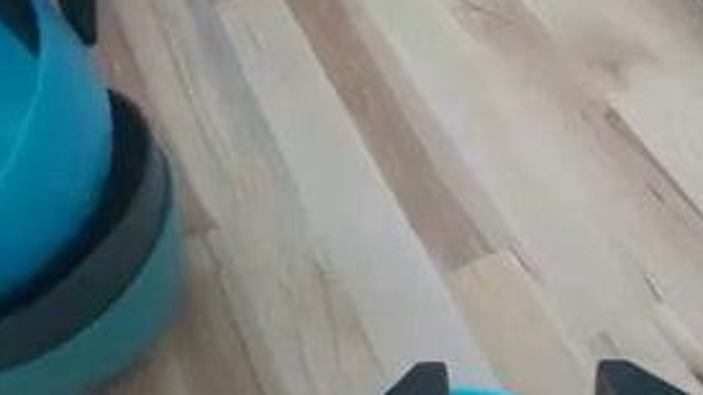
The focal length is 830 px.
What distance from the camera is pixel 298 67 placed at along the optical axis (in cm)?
51.9

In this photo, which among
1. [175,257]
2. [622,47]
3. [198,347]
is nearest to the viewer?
[175,257]

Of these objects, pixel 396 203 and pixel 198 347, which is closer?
pixel 198 347

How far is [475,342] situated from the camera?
378 mm

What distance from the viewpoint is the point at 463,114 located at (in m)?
0.470

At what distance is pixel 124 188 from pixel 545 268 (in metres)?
0.195

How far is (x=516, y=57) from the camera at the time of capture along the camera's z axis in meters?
0.491

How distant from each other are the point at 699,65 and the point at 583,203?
4.79 inches

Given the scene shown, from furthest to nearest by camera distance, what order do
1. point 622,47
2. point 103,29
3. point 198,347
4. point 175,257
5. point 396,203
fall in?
point 103,29, point 622,47, point 396,203, point 198,347, point 175,257

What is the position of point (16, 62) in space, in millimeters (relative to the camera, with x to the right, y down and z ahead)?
(-145, -58, 384)

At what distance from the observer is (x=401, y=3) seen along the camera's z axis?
1.776 ft

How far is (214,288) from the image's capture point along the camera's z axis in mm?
426

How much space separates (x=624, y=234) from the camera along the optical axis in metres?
0.401

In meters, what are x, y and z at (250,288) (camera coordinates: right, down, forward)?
(-0.049, 0.046, 0.422)

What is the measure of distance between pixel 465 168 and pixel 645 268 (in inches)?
4.35

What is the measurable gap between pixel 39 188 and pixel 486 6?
0.317 metres

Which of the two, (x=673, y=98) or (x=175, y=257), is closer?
(x=175, y=257)

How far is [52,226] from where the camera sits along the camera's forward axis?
313mm

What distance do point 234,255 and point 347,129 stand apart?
0.099 metres

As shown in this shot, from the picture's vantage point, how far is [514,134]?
1.488ft

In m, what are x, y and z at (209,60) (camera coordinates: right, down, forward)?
(-0.087, -0.085, 0.538)

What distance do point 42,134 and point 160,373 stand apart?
0.474 feet

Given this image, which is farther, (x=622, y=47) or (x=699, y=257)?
(x=622, y=47)
